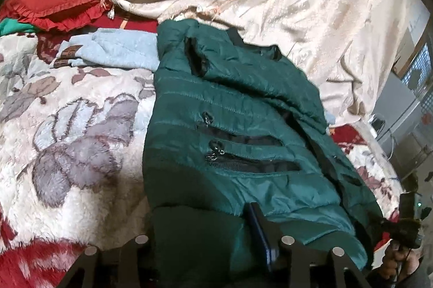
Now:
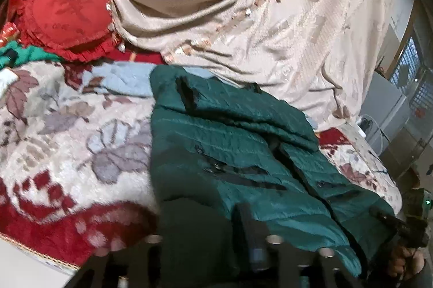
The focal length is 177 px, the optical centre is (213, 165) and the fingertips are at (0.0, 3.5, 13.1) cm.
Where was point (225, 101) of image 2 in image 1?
[237, 70]
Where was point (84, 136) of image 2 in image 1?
[35, 124]
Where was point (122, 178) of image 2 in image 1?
[70, 197]
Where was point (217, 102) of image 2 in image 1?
[227, 71]
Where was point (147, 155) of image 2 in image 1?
[111, 157]
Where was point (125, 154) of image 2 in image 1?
[79, 155]
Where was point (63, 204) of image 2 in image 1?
[2, 232]
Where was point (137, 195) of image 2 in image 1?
[90, 231]
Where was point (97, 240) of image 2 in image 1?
out of view
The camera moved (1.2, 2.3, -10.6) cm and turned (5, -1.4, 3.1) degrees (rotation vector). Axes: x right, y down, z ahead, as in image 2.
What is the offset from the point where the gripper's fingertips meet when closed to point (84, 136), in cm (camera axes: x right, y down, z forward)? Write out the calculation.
In image 1: (35, 124)
Lens distortion: too large to triangulate
Depth ~ 22.9 cm
Right of the camera ~ -20.9 cm
Down from the camera ~ -4.8 cm
Offset = (right, down, depth) - fingertips = (-20.9, -4.8, 22.9) - (0.0, 3.5, 13.1) = (-20.9, -8.3, 9.8) cm
Between the fingers? no
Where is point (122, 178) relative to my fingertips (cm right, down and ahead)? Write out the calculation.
In image 1: (70, 197)
Lens distortion: too large to triangulate
Depth ~ 20.6 cm
Right of the camera ~ -11.7 cm
Down from the camera ~ 1.6 cm
Offset = (right, down, depth) - fingertips = (-11.7, 1.6, 20.6) - (0.0, 3.5, 13.1) = (-11.7, -1.9, 7.5) cm
Between the fingers? no
